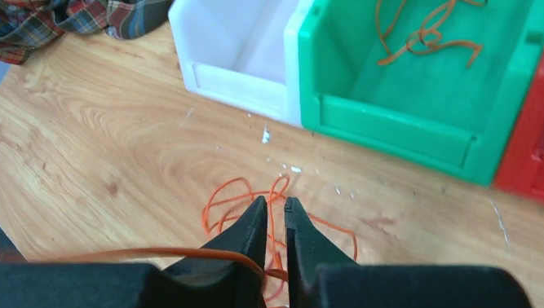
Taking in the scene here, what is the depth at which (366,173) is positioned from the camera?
0.241 metres

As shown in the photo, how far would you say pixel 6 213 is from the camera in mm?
431

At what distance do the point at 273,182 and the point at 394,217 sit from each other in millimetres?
95

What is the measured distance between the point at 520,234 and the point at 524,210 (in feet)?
0.045

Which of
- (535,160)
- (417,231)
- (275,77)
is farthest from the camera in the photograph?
(275,77)

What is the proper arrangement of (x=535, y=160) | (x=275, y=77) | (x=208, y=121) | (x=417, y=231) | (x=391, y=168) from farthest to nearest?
1. (x=208, y=121)
2. (x=275, y=77)
3. (x=391, y=168)
4. (x=417, y=231)
5. (x=535, y=160)

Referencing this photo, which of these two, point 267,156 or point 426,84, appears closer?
point 426,84

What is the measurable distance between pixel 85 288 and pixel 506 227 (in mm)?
223

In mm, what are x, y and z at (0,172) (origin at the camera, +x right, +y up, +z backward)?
(-347, -24, -466)

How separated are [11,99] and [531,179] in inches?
24.28

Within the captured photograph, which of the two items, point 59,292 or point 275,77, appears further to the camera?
point 275,77

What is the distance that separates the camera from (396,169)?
0.764 feet

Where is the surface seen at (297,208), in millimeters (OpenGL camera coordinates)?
(9, -20, -128)

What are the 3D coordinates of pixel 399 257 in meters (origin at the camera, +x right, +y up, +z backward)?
(0.080, -0.065, -0.214)

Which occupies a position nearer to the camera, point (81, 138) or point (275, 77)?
point (275, 77)

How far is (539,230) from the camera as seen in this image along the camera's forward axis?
18.5cm

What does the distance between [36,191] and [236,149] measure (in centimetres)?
27.1

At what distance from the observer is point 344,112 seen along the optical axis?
0.216 m

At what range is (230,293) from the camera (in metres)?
0.064

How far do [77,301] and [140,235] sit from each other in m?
0.310

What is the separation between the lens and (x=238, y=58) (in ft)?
1.080

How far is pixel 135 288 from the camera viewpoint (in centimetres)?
3.4

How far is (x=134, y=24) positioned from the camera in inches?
16.14
